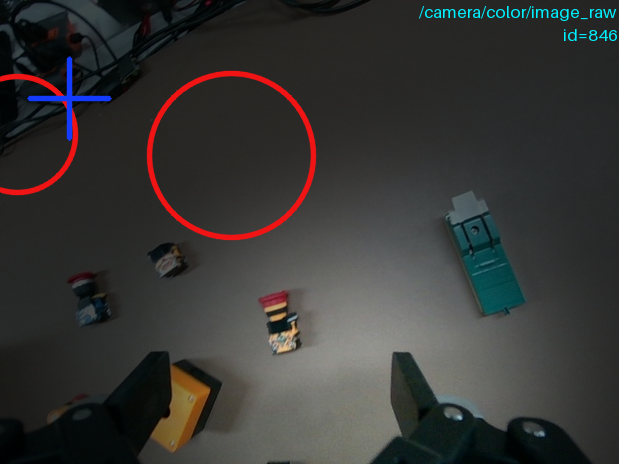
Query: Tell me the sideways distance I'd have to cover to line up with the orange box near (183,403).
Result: 5.9 in to the left.
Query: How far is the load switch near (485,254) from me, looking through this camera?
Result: Roughly 15.9 in.
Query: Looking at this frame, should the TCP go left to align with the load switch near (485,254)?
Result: No.
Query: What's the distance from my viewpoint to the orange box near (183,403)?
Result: Roughly 18.1 in.
